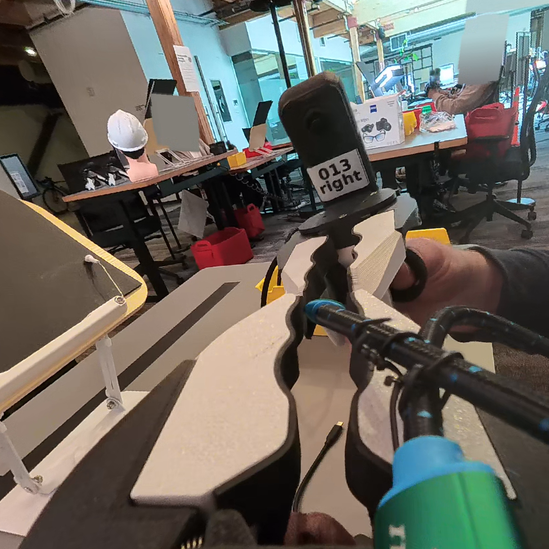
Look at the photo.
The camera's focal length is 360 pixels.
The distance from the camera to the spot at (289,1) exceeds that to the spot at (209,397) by 136 in.
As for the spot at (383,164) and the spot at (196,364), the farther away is the spot at (383,164).
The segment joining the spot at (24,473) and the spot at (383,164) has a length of 72 in.
